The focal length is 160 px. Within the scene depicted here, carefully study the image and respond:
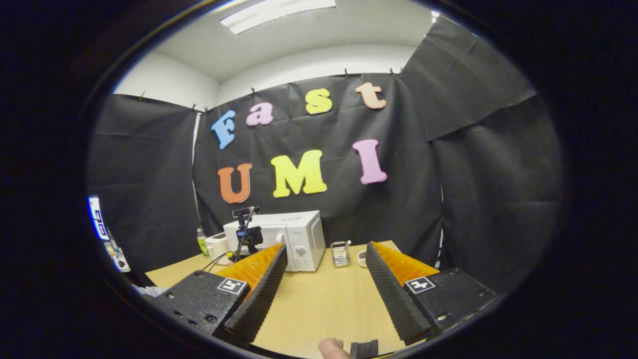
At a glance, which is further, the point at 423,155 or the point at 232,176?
the point at 232,176

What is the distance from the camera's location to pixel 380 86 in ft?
3.153

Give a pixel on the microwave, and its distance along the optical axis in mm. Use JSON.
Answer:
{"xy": [293, 239], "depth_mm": 581}

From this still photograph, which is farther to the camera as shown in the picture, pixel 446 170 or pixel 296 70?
pixel 296 70

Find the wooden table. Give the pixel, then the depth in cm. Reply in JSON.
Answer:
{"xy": [324, 303], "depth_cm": 35.5}

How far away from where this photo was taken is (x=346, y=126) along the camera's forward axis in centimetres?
98.2

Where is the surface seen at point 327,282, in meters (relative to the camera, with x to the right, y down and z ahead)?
(0.025, 0.416, 0.488)

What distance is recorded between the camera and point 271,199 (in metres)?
1.026

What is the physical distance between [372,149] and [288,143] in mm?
553

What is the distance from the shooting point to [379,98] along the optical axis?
0.957 m

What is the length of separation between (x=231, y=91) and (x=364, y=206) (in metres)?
2.218

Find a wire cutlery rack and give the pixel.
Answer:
(340, 253)

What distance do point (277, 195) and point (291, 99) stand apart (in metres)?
0.818

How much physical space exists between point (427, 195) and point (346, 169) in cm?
56.3

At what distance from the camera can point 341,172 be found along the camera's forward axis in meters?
0.968

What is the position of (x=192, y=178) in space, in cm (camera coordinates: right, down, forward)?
(-107.2, -4.2, 102.6)

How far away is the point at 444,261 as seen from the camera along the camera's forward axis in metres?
0.737

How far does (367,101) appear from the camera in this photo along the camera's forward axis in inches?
38.06

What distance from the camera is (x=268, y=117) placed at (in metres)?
1.076

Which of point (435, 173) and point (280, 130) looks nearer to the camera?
point (435, 173)
